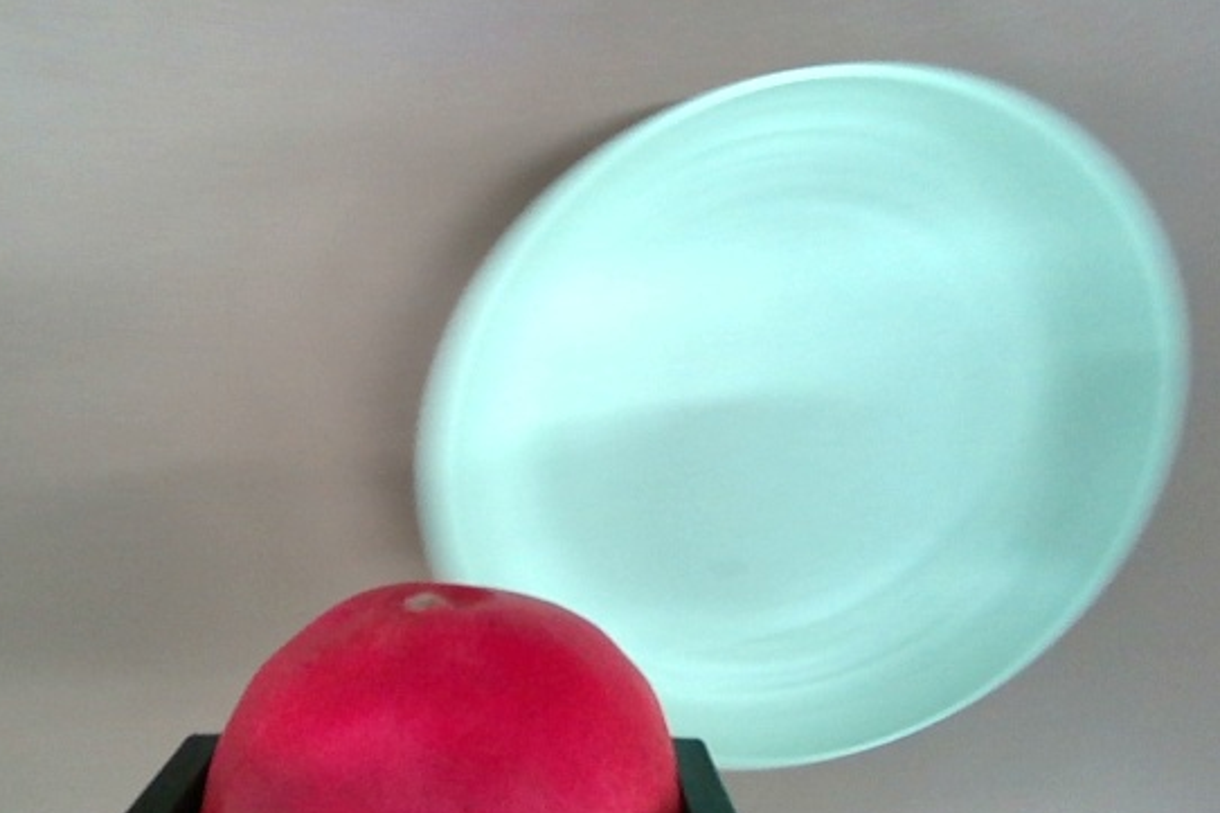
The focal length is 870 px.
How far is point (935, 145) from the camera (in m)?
0.24
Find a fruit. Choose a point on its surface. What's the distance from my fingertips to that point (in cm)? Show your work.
Where the fingertips would meet: pixel (452, 769), depth ≈ 16.4 cm
Fruit: pixel (442, 796), depth ≈ 11.0 cm
Forward = object depth - fingertip depth = 11.0 - 16.4 = -5.4 cm
Right of the fingertips ≈ 0.2 cm
Down from the fingertips ≈ -1.6 cm
Straight-line distance = √(forward² + right² + down²) = √((-5.4)² + 0.2² + (-1.6)²) = 5.6 cm
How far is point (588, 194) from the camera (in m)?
0.23
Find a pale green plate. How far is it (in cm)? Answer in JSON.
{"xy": [806, 397], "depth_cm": 27.4}
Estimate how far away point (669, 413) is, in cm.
27.2
